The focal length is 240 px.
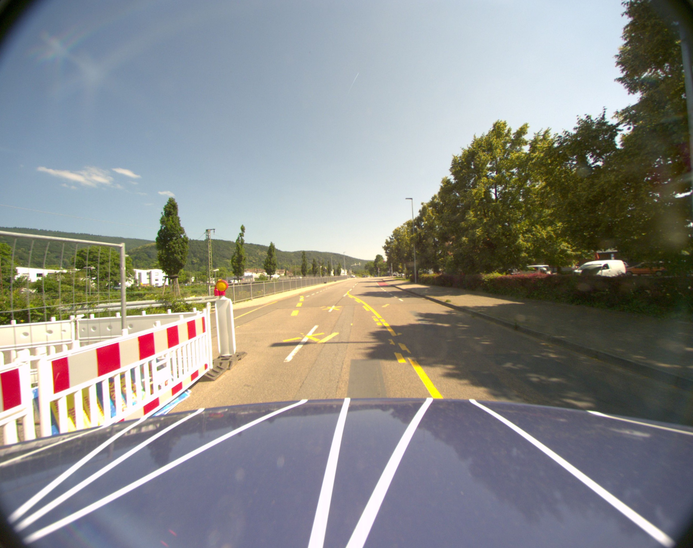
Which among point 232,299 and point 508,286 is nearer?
point 508,286

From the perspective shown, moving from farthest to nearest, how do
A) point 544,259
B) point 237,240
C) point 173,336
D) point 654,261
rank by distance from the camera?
1. point 237,240
2. point 544,259
3. point 654,261
4. point 173,336

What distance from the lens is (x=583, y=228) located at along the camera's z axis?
23.3 ft

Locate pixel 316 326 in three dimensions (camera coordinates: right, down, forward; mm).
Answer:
(-1011, 1642, 7970)

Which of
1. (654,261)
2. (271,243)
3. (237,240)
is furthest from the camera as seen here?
(271,243)

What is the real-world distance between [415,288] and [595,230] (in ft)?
50.5

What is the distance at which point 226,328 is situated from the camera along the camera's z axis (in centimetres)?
448

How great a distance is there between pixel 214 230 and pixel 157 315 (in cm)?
2972

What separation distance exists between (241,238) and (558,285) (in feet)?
67.3

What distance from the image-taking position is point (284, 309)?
41.4 feet

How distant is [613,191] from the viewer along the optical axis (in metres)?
6.13

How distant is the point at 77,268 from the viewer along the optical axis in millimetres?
70853

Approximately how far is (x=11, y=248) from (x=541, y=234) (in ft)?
346

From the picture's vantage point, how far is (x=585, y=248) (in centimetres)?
730

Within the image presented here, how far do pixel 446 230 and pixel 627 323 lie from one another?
11.4 metres

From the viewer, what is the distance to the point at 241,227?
67.2 feet

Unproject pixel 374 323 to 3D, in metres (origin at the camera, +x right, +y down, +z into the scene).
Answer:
(0.89, 1.57, 8.13)

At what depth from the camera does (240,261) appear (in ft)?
66.4

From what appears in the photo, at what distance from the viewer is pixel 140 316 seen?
10.0m

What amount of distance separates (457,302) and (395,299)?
429 cm

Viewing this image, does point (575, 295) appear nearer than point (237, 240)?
Yes

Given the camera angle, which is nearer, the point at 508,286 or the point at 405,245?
the point at 508,286

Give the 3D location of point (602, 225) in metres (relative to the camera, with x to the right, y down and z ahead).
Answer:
(7.02, -1.42, 6.72)
